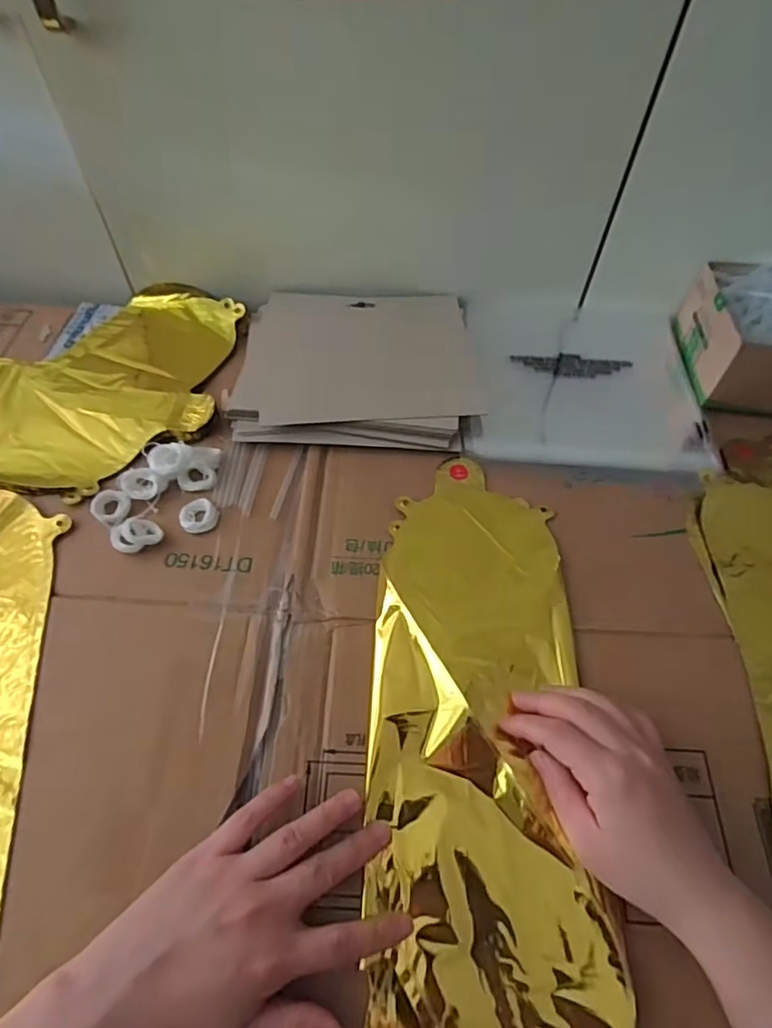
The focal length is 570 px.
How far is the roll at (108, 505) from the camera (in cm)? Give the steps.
Edges: (89, 507), (131, 507)
Physical span ~ 3.2 cm
Span in pixels = 131 - 89 = 42 px
Distance from the camera = focal length * physical span / span in pixels = 570 * 3.2 / 42 = 43.4 cm
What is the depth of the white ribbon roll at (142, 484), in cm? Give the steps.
Edges: (117, 484), (161, 484)
Physical span ~ 3.4 cm
Span in pixels = 161 - 117 = 44 px
Distance from the camera = focal length * physical span / span in pixels = 570 * 3.4 / 44 = 44.0 cm
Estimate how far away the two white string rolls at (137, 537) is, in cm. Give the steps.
Edges: (109, 535), (164, 535)
Physical span ~ 4.0 cm
Span in pixels = 164 - 109 = 55 px
Distance from the camera = focal length * physical span / span in pixels = 570 * 4.0 / 55 = 41.5 cm
